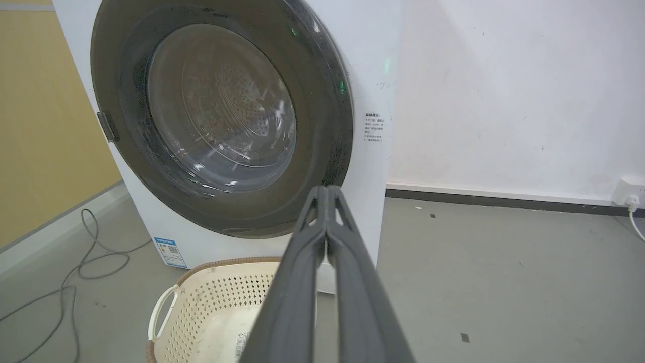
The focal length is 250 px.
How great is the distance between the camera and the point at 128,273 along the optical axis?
0.748m

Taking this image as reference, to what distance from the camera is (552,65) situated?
2.300 feet

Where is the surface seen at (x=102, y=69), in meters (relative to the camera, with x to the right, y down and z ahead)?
(-0.379, -0.193, 0.411)

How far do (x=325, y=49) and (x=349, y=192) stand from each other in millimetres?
246

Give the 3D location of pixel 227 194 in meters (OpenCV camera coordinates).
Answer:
(-0.196, 0.030, 0.518)

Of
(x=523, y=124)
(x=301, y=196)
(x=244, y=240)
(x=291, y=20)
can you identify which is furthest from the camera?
(x=523, y=124)

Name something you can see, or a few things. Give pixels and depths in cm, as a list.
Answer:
- cream perforated basket (202, 297): 57.9 cm
- white washing machine (370, 75): 35.5 cm

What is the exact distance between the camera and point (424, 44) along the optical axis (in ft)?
2.469

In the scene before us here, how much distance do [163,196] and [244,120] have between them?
0.811 ft

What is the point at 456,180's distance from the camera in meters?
0.940

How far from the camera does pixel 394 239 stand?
834 mm

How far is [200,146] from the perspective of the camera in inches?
21.61

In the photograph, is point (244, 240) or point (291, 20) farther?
point (244, 240)

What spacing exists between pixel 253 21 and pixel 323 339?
0.631m

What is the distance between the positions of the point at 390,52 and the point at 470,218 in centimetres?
80.2

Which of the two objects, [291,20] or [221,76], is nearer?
[291,20]

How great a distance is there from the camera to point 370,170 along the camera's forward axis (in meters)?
0.431

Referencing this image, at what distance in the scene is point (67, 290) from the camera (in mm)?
692
